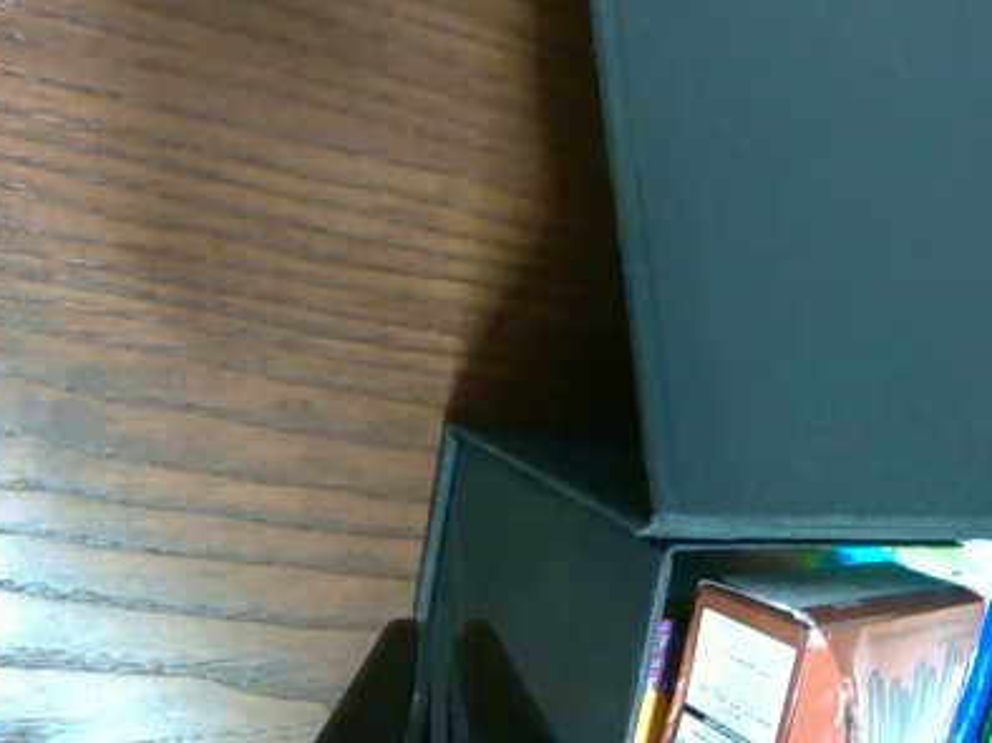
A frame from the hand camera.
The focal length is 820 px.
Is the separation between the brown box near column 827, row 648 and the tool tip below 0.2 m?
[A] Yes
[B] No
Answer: A
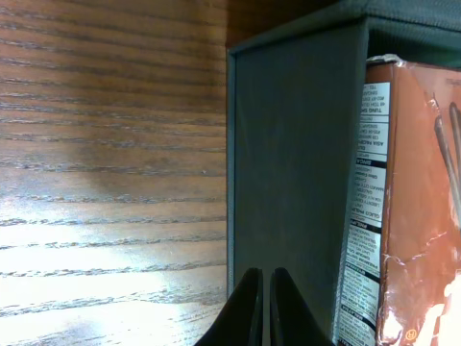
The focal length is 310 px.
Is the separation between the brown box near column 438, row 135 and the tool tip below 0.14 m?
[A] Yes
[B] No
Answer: A
